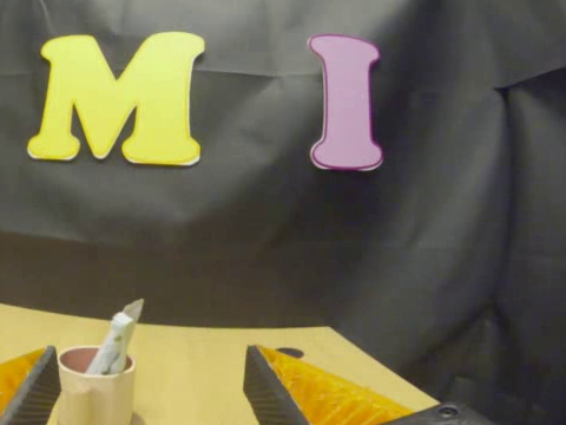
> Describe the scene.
A pale pink cup holding a crumpled whitish item sits on a light wooden table. Behind it, a yellow letter M and a purple letter I hang on a wrinkled dark backdrop. Orange and black gripper fingers show along the bottom edge.
> If I'm looking through this camera, how far away is the point at (x=30, y=298)? Use mm.
Close to 604 mm.
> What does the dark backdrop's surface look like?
It is wrinkled, with visible creases and folds.
> Could you estimate how far the point at (x=403, y=329) is from the camera? Use mm.
The camera is 757 mm from the point at (x=403, y=329).
> Estimate how far from the lens the cup @ (x=96, y=393) is. Use mm.
263 mm or so.
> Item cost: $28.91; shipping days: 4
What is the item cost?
$28.91
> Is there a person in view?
No, nobody is visible.
> I'd like to know the distance between the cup @ (x=96, y=393) and the point at (x=281, y=91). Use mm.
I'd say 634 mm.
